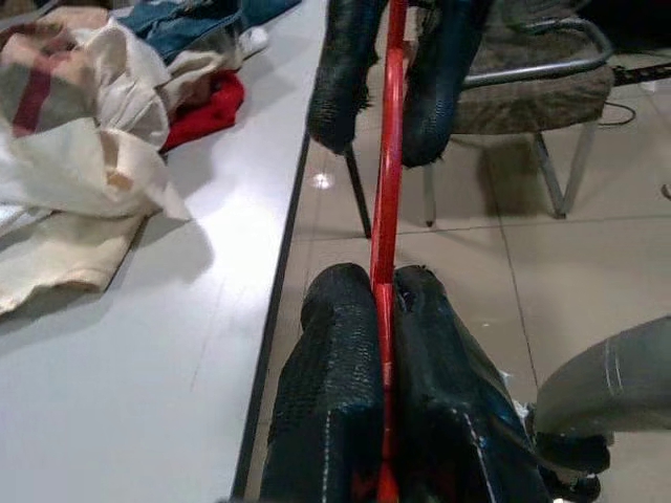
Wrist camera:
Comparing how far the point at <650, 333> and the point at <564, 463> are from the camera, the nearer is the point at <650, 333>.
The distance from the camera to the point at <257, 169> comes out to 406 mm.
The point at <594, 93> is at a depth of 871 mm.
